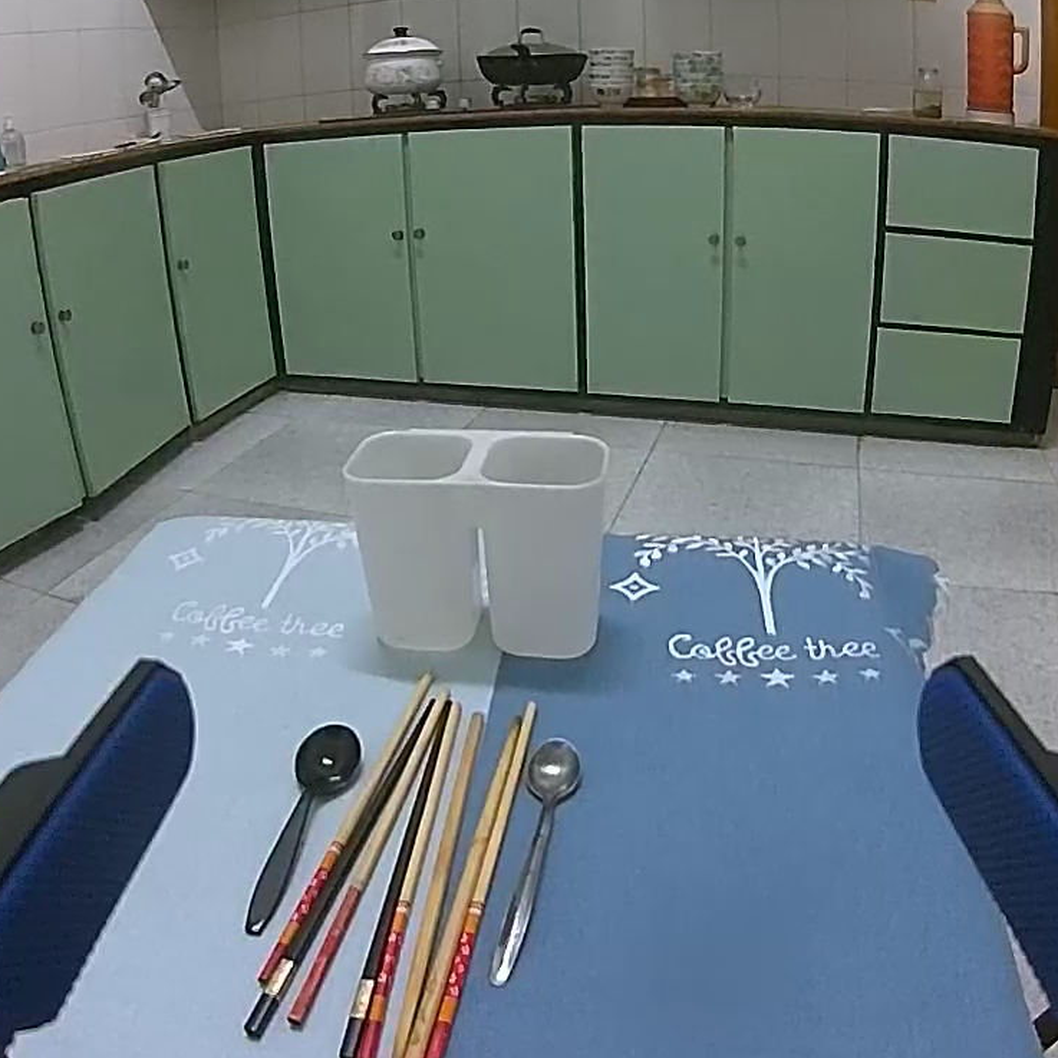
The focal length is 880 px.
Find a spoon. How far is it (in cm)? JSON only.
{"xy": [326, 758], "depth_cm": 43.5}
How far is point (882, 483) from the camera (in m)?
1.881
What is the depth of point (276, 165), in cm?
233.9
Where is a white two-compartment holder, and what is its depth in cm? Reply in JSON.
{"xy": [454, 513], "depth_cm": 50.2}
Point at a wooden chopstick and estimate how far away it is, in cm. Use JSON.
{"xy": [406, 1051], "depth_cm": 27.6}
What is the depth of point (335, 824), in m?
0.403
